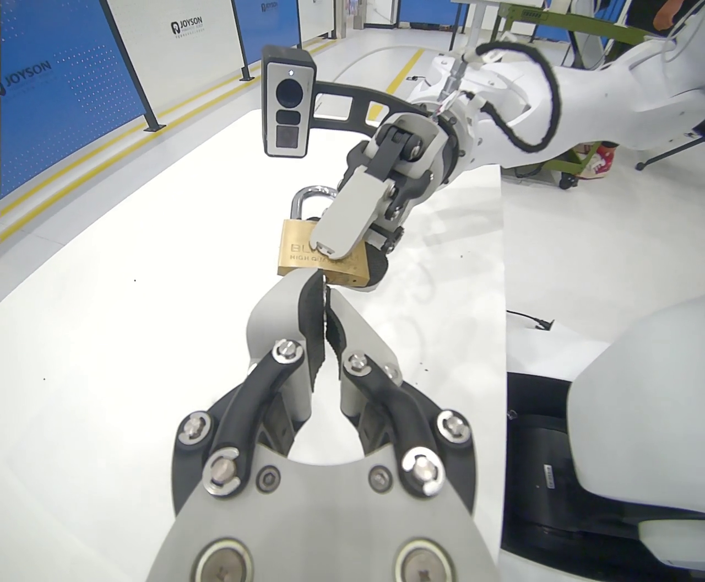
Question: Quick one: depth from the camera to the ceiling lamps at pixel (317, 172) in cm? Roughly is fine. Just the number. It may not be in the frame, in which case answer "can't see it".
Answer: can't see it

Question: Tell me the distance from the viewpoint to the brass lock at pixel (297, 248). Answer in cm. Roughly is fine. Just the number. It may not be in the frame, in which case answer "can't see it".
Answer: 13

